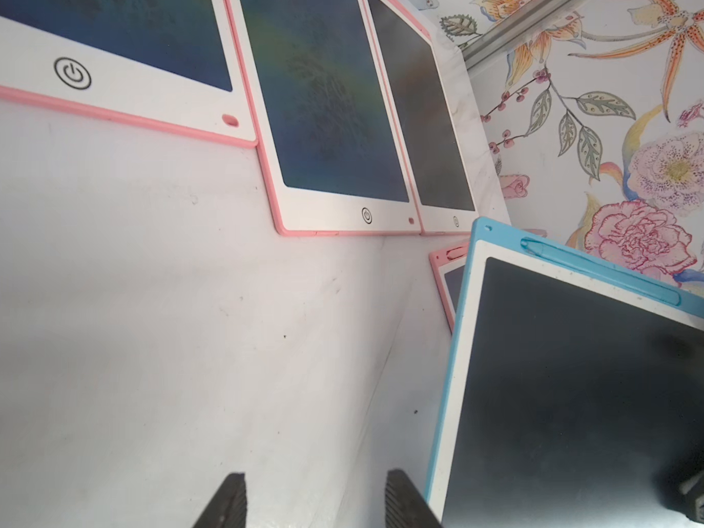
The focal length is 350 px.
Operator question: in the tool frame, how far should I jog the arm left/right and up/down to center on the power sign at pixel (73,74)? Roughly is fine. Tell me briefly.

The gripper should go 10cm left and 10cm up.

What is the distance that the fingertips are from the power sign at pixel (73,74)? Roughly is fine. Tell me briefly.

Approximately 18cm.

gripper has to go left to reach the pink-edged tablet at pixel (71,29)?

yep

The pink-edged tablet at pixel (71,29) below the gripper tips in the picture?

Nope.

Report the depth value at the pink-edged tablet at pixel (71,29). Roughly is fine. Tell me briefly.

15cm.

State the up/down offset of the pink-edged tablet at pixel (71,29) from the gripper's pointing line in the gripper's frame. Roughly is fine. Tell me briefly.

Just 12cm up.

